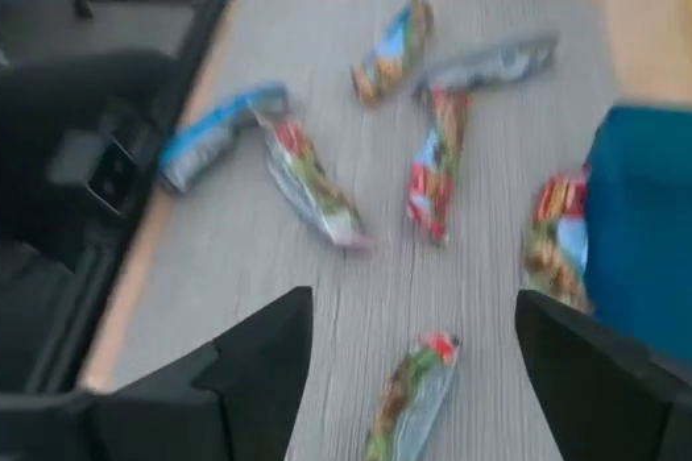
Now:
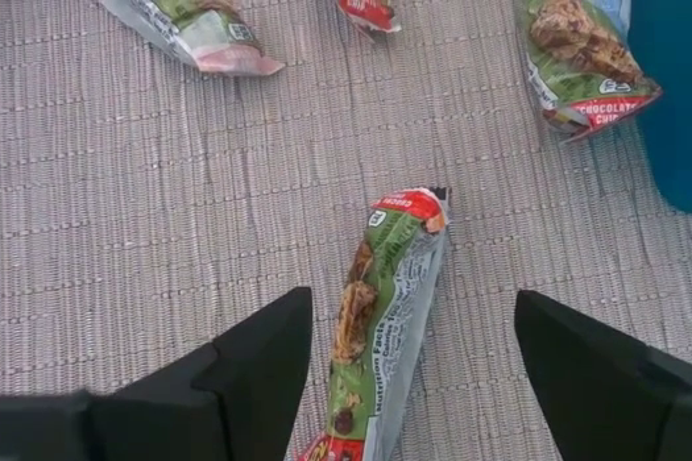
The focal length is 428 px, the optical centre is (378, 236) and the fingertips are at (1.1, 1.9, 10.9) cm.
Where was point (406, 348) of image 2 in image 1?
[415, 438]
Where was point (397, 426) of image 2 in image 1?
out of view
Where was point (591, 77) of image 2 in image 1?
[557, 292]
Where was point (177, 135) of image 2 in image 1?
[303, 275]
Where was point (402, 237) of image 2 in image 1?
[427, 363]
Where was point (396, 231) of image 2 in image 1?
[424, 358]
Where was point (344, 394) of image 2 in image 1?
[374, 453]
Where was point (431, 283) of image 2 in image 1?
[439, 399]
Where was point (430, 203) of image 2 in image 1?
[447, 344]
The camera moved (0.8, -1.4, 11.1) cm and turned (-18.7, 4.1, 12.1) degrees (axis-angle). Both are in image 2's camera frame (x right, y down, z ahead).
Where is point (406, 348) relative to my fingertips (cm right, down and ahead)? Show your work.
Match in image 1: (415, 438)
Lens distortion: small
With the camera's turn undone = (415, 438) rotated by (18.7, -4.1, -12.1) degrees = (406, 278)
Shift in y = 278 − 348 = -70 px
Pixels from centre = 278 − 236 = 42 px
Depth = (focal length × move down − pixels from centre × move ahead) / shift = (428 × (-1.4) − 42 × 11.1) / (-70) = (-599.2 − 466.2) / (-70) = -1065.4 / (-70) = 15.2 cm
Right of the camera = (x − centre x) × depth / focal length = (406 − 378) × 15.2 / 428 = 1.0 cm
Down from the camera = (y − centre y) × depth / focal length = (348 − 236) × 15.2 / 428 = 4.0 cm
From the fingertips = (right, down, depth) − fingertips = (1.0, 4.0, 15.2) − (1.1, 1.9, 10.9) = (-0.1, 2.1, 4.3) cm
Is that point where the fingertips would close? no
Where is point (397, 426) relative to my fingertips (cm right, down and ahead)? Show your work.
Match in image 1: out of view, so can't triangulate
Depth ≈ 15.5 cm
Right of the camera = (x − centre x) × depth / focal length = (397 − 378) × 15.5 / 428 = 0.7 cm
Down from the camera = (y − centre y) × depth / focal length = (426 − 236) × 15.5 / 428 = 6.9 cm
From the fingertips = (right, down, depth) − fingertips = (0.7, 6.9, 15.5) − (1.1, 1.9, 10.9) = (-0.4, 5.0, 4.6) cm
Is that point where the fingertips would close? no
